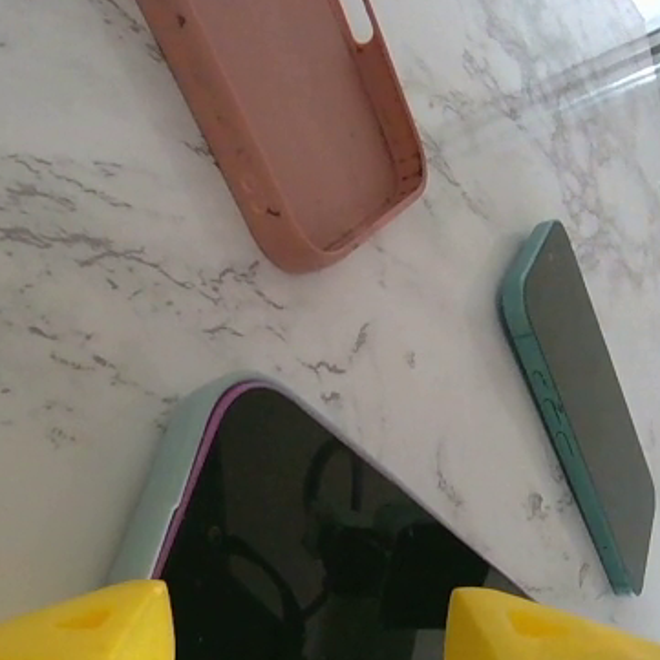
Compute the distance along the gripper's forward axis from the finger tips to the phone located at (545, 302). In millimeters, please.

Approx. 169 mm

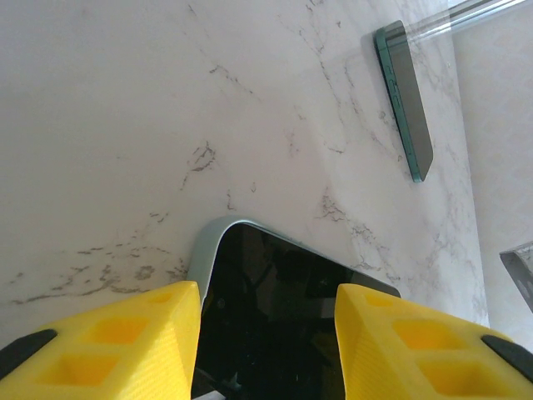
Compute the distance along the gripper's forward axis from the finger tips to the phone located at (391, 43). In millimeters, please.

Approx. 243 mm

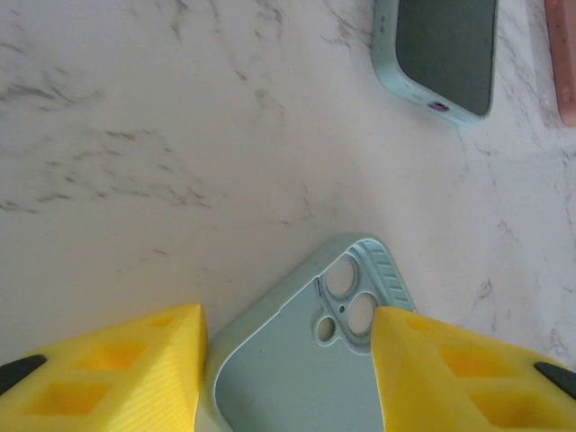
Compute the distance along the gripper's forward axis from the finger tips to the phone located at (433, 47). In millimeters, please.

Approx. 92 mm

